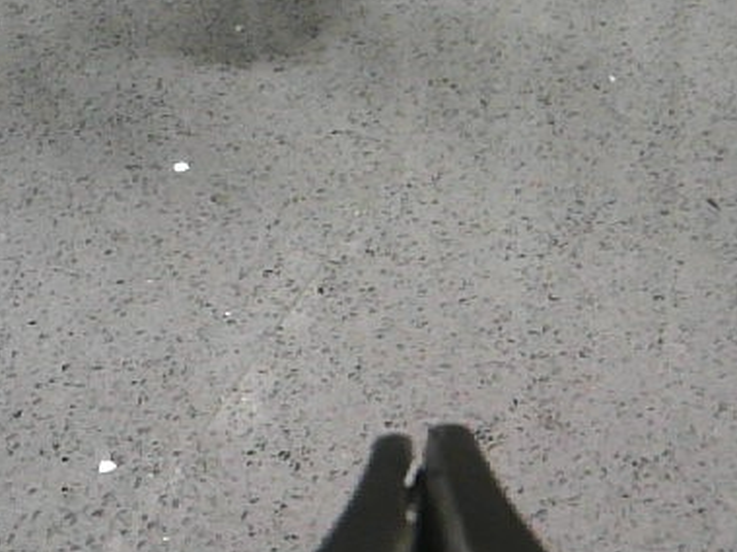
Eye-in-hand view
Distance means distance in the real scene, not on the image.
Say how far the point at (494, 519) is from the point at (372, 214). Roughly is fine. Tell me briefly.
Around 28cm.
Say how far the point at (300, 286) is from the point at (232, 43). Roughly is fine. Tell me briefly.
Around 15cm.
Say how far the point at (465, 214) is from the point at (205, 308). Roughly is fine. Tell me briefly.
Around 10cm.
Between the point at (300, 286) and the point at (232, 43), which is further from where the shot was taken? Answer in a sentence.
The point at (232, 43) is the more distant one.
